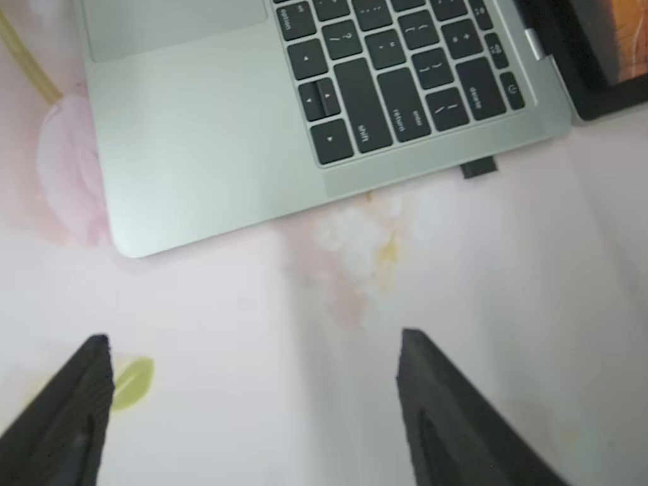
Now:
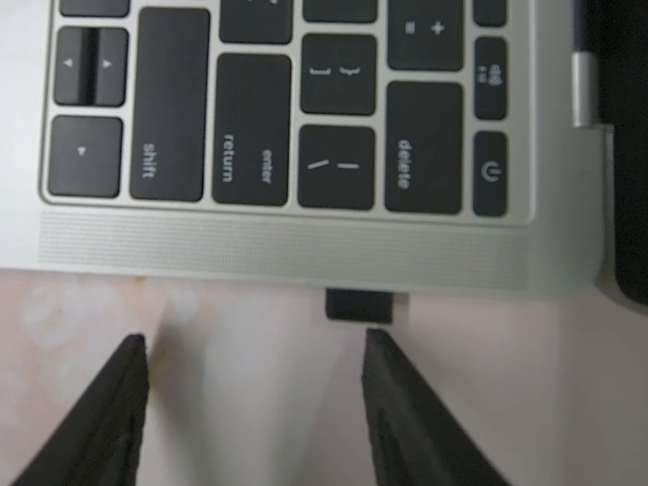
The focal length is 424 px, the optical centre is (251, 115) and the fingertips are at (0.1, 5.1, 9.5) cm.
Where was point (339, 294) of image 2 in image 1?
[468, 165]
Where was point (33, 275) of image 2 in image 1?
[316, 213]
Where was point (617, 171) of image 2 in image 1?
[561, 72]
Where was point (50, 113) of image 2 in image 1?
[308, 126]
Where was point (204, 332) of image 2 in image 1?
[408, 214]
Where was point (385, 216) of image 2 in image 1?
[476, 123]
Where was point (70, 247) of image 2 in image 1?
[341, 186]
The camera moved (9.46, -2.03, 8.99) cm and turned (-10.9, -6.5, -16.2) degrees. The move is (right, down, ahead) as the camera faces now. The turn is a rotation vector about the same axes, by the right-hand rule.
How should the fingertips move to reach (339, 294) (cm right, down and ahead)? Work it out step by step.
Match in image 1: (468, 165)
Lens distortion: small
Without the rotation = (468, 165) rotated by (10.9, 6.5, 16.2) degrees = (515, 154)
Disparity in x = 515 − 339 = 176 px
Pixels from centre = 515 − 251 = 264 px
Depth = (focal length × move right − pixels from centre × move ahead) ÷ disparity = (424 × 9.46 − 264 × 8.99) ÷ 176 = (4011.04 − 2373.36) ÷ 176 = 1637.68 ÷ 176 = 9.3 cm
Right of the camera ≈ 1.9 cm
Down from the camera ≈ 3.7 cm
From the fingertips = (right, down, depth) − fingertips = (1.9, 3.7, 9.3) − (0.1, 5.1, 9.5) = (1.8, -1.4, -0.2) cm
Between the fingers? maybe
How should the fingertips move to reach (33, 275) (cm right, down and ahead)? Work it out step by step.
Match in image 1: (316, 213)
Lens distortion: small
Without the rotation = (316, 213) rotated by (10.9, 6.5, 16.2) degrees = (344, 153)
Disparity in x = 344 − 33 = 311 px
Pixels from centre = 344 − 251 = 93 px
Depth = (focal length × move right − pixels from centre × move ahead) ÷ disparity = (424 × 9.46 − 93 × 8.99) ÷ 311 = (4011.04 − 836.07) ÷ 311 = 3174.97 ÷ 311 = 10.2 cm
Right of the camera ≈ -5.3 cm
Down from the camera ≈ 3.6 cm
From the fingertips = (right, down, depth) − fingertips = (-5.3, 3.6, 10.2) − (0.1, 5.1, 9.5) = (-5.4, -1.5, 0.7) cm
Between the fingers? no
